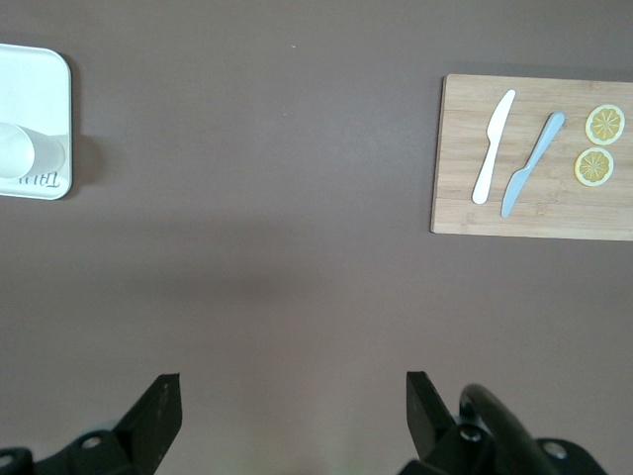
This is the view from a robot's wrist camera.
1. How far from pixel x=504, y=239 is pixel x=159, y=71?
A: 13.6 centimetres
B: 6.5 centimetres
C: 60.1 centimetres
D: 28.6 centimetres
C
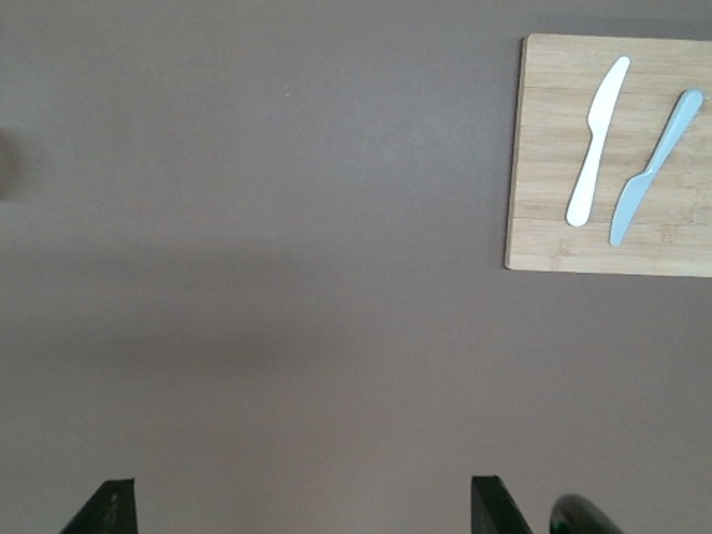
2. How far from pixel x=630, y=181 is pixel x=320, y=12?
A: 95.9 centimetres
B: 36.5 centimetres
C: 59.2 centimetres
B
